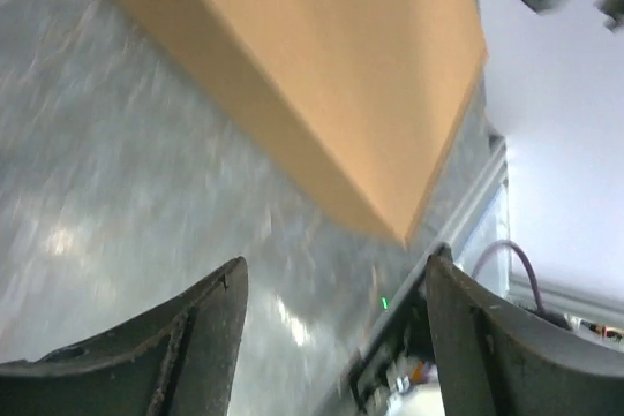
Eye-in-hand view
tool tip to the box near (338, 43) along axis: 11.6 centimeters
